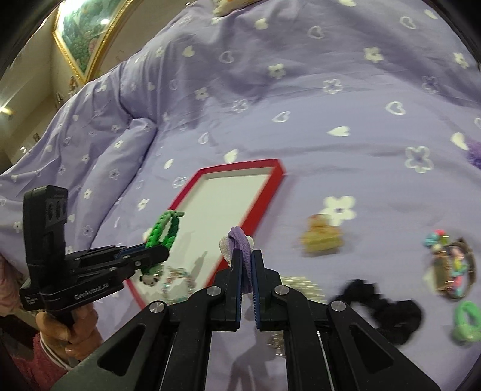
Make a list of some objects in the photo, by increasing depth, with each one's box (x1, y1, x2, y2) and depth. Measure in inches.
- yellow hair claw clip: [300, 214, 343, 253], 6.7 in
- beaded bracelet: [162, 267, 195, 305], 10.3 in
- red and white box: [127, 159, 285, 308], 13.3 in

